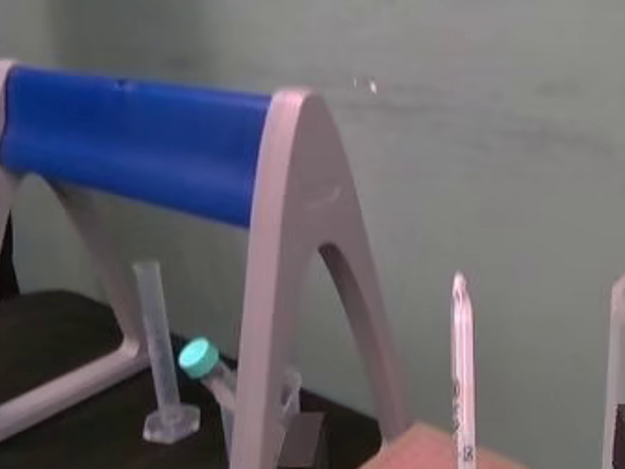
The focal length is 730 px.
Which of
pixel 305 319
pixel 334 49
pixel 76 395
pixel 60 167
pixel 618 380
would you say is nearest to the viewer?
pixel 618 380

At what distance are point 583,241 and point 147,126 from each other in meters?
0.437

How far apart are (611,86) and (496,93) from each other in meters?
0.120

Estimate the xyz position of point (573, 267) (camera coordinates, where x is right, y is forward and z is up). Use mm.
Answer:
(258, 698, -34)

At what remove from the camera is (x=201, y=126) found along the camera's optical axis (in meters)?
0.405

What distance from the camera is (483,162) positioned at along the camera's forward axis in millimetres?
735

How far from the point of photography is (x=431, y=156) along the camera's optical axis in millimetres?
780

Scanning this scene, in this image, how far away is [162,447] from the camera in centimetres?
57.0

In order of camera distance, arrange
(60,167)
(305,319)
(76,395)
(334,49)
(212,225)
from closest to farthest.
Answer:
(60,167) < (76,395) < (334,49) < (305,319) < (212,225)

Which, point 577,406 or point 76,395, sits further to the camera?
point 577,406

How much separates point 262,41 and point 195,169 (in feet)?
1.759

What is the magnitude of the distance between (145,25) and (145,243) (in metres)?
0.343

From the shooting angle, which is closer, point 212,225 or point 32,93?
point 32,93

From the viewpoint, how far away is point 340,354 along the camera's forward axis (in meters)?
0.966

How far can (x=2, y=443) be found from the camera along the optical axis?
59.9 cm

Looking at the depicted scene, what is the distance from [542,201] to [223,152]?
16.18 inches

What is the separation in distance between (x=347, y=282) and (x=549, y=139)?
345 millimetres

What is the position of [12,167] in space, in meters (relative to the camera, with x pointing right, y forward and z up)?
(-0.206, 0.543, 0.048)

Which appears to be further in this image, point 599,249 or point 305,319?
point 305,319

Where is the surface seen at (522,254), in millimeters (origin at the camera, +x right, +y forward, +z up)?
(216, 737, -22)

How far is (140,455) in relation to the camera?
0.566 m

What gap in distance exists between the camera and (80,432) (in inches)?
23.58

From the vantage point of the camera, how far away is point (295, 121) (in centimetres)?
35.3
